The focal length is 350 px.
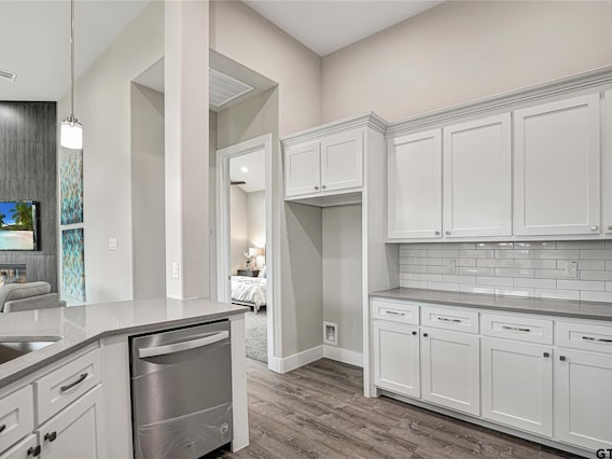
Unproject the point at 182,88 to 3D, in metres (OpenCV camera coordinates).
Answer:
(-0.91, -1.04, 2.56)

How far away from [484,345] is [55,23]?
4.93 meters

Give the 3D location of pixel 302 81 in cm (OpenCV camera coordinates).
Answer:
(-4, -164, 386)

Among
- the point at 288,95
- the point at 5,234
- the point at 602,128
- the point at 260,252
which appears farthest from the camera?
the point at 260,252

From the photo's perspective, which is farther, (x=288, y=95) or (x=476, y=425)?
(x=288, y=95)

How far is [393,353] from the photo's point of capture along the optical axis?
2.84m

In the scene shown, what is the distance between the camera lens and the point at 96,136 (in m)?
4.12

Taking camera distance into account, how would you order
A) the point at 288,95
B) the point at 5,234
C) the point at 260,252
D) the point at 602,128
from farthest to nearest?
1. the point at 260,252
2. the point at 5,234
3. the point at 288,95
4. the point at 602,128

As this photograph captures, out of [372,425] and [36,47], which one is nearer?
[372,425]

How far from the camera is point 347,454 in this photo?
2.19 meters

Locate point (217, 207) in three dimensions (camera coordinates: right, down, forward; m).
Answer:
(-1.09, -0.27, 4.24)

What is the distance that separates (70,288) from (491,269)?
5305 millimetres

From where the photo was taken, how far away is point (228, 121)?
4176 mm

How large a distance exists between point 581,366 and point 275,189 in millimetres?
2748

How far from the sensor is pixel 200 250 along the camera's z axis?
2.66 metres

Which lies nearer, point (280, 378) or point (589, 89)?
point (589, 89)

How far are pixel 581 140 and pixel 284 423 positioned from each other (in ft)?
9.25

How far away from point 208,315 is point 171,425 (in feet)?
1.94

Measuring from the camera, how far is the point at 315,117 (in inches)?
159

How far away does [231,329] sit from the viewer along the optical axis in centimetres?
218

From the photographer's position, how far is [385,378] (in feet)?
9.48

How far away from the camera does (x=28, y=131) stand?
18.3 feet

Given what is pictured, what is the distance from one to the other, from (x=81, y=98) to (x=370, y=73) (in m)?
3.78
